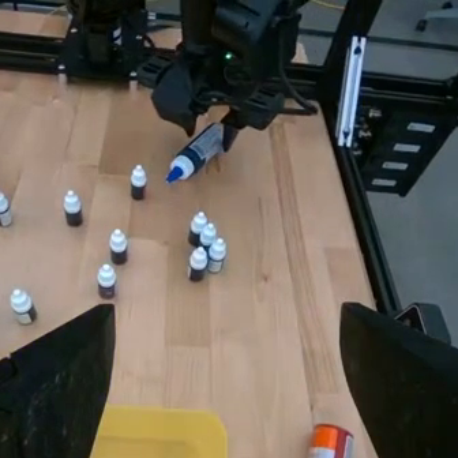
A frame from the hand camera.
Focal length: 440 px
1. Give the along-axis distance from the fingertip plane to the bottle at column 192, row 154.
About 42.5 centimetres.
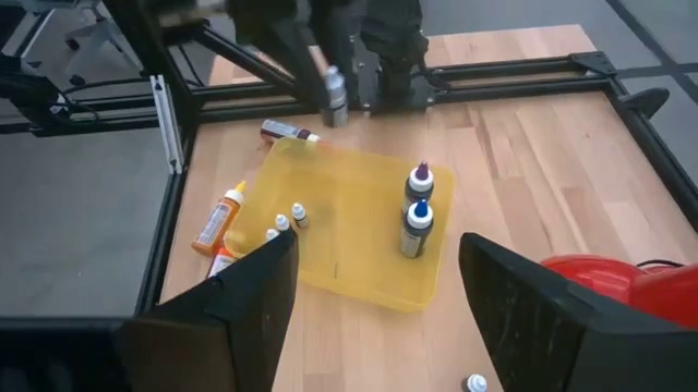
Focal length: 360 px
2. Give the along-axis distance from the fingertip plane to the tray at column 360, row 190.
About 40.4 centimetres.
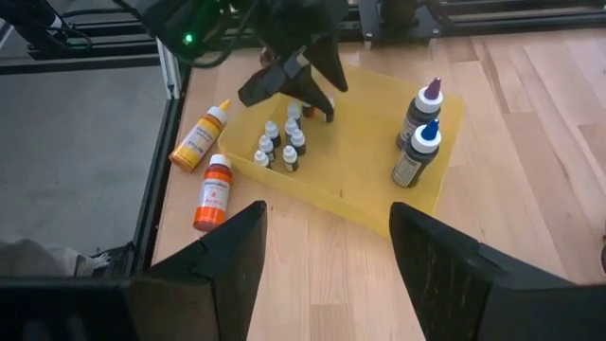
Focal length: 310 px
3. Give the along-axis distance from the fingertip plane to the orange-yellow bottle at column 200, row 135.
About 30.6 centimetres.
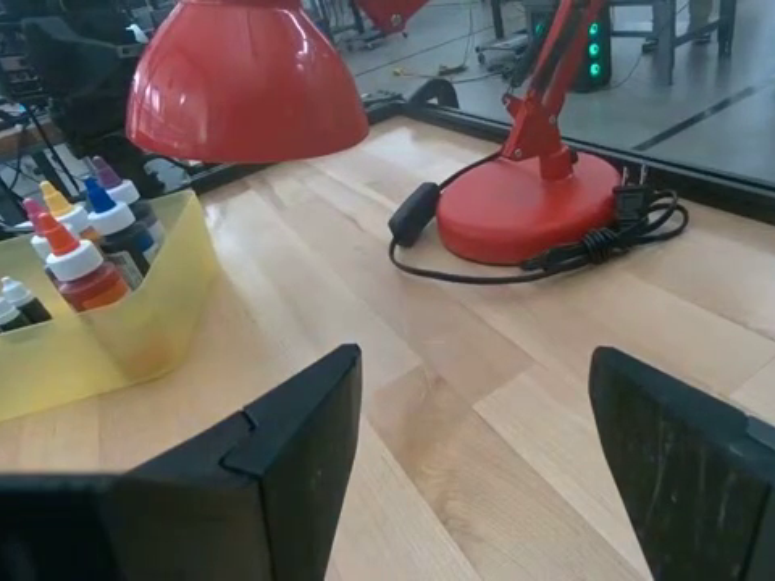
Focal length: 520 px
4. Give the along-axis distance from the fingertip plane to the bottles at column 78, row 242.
About 21.2 centimetres.
